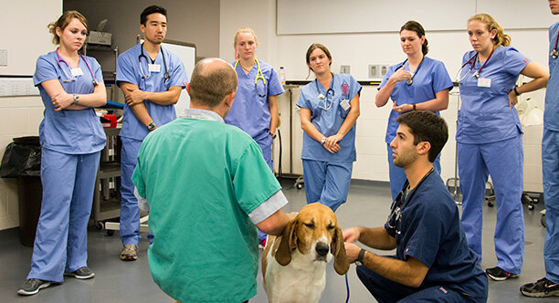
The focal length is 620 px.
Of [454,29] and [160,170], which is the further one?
[454,29]

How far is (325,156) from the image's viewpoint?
13.1 feet

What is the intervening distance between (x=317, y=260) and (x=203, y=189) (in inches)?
19.3

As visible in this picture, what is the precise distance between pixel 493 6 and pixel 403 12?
1.04 meters

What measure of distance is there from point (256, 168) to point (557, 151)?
79.4 inches

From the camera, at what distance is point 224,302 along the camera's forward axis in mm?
1977

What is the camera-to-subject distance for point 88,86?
146 inches

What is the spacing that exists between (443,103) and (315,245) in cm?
219

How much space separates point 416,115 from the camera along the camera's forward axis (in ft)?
7.80

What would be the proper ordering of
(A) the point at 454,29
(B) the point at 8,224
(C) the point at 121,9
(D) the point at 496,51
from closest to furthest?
(D) the point at 496,51 → (B) the point at 8,224 → (A) the point at 454,29 → (C) the point at 121,9

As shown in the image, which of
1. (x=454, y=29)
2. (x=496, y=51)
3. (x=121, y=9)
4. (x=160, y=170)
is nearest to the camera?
(x=160, y=170)

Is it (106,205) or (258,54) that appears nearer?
(106,205)

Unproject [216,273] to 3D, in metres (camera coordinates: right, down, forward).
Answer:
(-0.20, 0.39, 1.97)

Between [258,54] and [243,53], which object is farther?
[258,54]

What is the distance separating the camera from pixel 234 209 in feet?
6.50

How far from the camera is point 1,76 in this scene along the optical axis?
179 inches

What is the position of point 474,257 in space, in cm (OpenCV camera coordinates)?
(77, 42, 240)

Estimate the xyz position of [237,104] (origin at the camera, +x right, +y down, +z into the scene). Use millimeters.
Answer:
(-289, -321, 4263)

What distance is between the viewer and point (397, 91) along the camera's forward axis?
4151mm

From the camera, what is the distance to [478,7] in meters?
6.82

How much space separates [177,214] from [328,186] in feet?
6.99

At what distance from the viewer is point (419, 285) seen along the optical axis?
7.54 ft

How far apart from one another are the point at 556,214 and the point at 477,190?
546 millimetres
